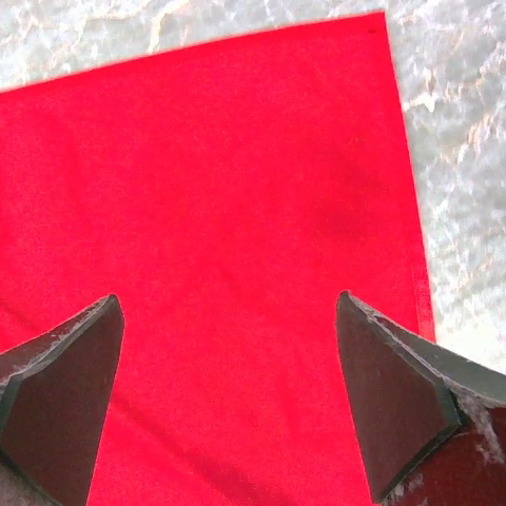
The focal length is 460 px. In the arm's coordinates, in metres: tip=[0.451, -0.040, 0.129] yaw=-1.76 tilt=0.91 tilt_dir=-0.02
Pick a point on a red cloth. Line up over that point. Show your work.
Red cloth: pixel (183, 179)
Going straight down, the gripper lands at: (273, 284)
Error right in the picture ≈ -0.054 m
Error up in the picture ≈ 0.063 m
Picture right, in the arm's axes = (cos(yaw), sin(yaw)) = (cos(-1.76), sin(-1.76)) = (-0.188, -0.982)
Picture up, in the arm's axes = (-sin(yaw), cos(yaw)) = (0.982, -0.188)
Move = error right · picture right + error up · picture up = -0.054 · (-0.188, -0.982) + 0.063 · (0.982, -0.188) = (0.072, 0.041) m
Goal = tip + move = (0.451, -0.040) + (0.072, 0.041) = (0.523, 0.001) m
Distance to move = √(0.072² + 0.041²) = 0.083 m
Already lined up (within 0.02 m)? 0.083 ≥ 0.02, so no
